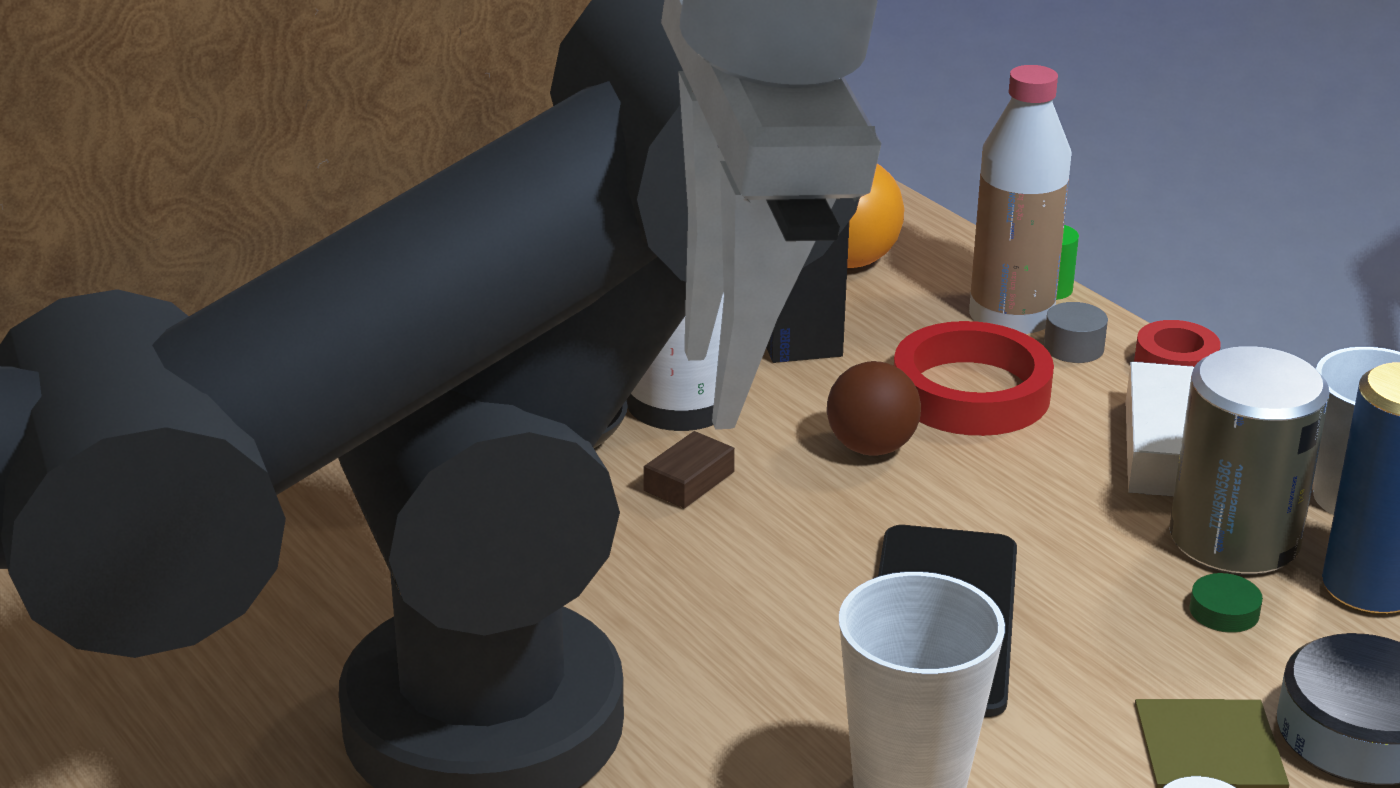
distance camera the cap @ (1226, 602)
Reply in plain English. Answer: About 120 centimetres.
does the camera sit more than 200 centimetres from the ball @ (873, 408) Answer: no
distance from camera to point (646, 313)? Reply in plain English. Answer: It's about 98 centimetres away.
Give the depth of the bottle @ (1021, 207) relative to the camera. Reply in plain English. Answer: Estimated at 142 centimetres.
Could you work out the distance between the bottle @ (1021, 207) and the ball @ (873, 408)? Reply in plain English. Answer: My estimate is 20 centimetres.
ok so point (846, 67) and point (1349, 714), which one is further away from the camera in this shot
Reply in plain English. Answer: Farther: point (1349, 714)
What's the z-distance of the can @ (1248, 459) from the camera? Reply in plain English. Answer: It's 119 centimetres away.
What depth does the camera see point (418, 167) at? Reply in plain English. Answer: That's 160 centimetres.
